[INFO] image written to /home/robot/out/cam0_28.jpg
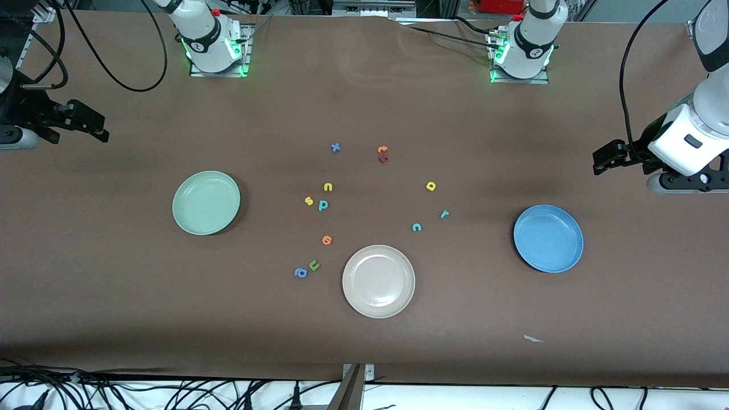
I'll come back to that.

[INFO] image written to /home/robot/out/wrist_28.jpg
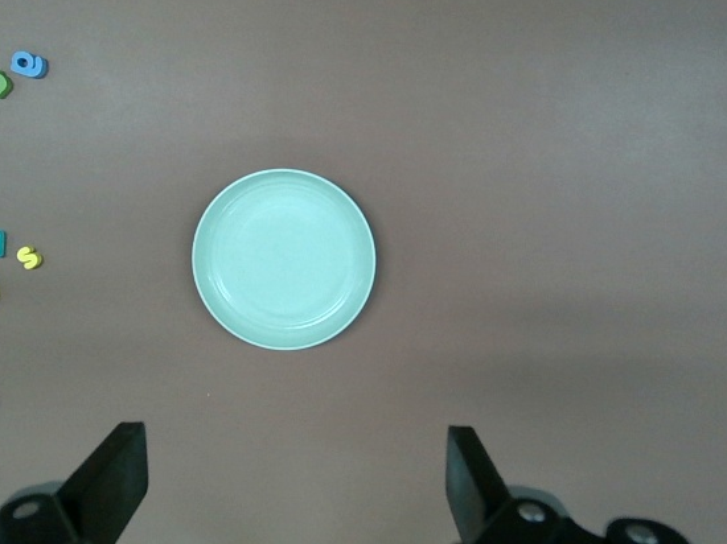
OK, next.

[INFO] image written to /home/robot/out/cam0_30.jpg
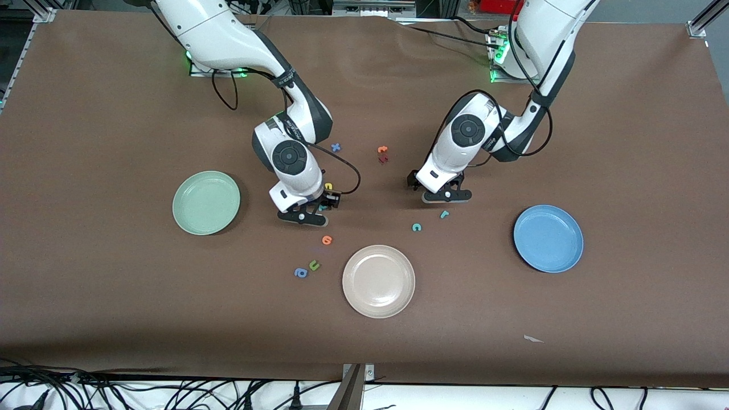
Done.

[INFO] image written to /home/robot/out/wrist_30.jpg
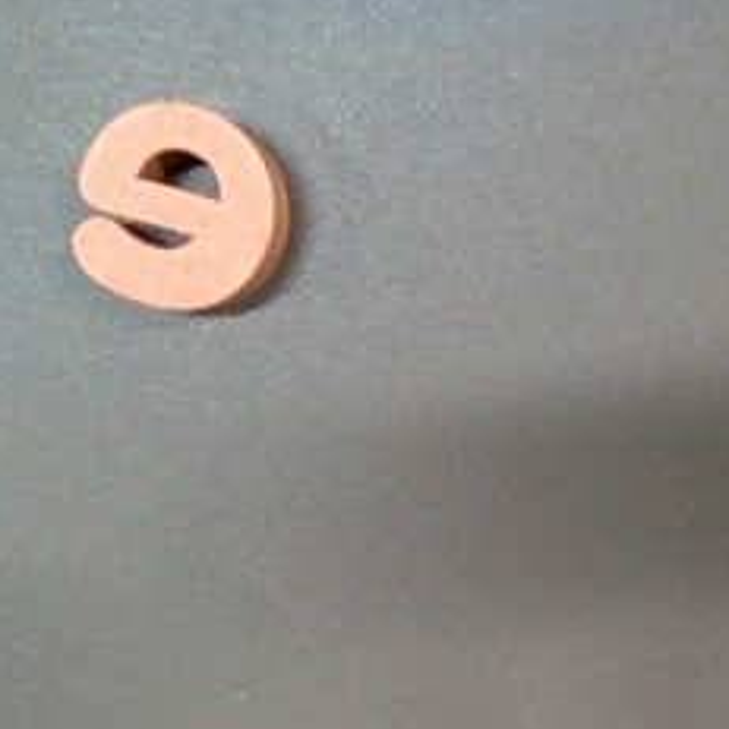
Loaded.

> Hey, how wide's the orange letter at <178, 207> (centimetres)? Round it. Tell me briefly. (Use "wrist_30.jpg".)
Probably around 3 cm.
